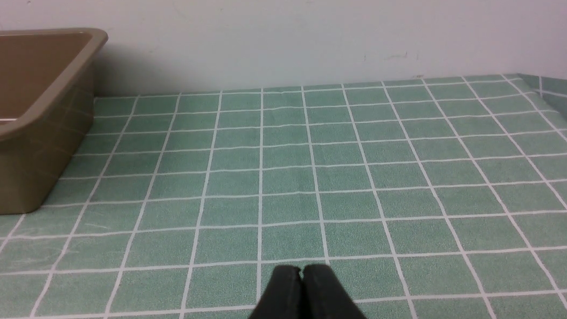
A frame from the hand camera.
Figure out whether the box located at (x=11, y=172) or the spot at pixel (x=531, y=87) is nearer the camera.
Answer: The box located at (x=11, y=172)
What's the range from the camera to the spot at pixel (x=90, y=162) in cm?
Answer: Roughly 46.2 cm
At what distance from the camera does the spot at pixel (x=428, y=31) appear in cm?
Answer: Roughly 56.3 cm
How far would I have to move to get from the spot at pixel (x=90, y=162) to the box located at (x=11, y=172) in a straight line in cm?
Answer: Roughly 10.1 cm
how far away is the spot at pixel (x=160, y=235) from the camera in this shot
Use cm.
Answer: Roughly 36.9 cm
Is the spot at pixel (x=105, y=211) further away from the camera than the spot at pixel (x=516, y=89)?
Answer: No
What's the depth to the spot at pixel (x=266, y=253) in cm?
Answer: Roughly 34.9 cm
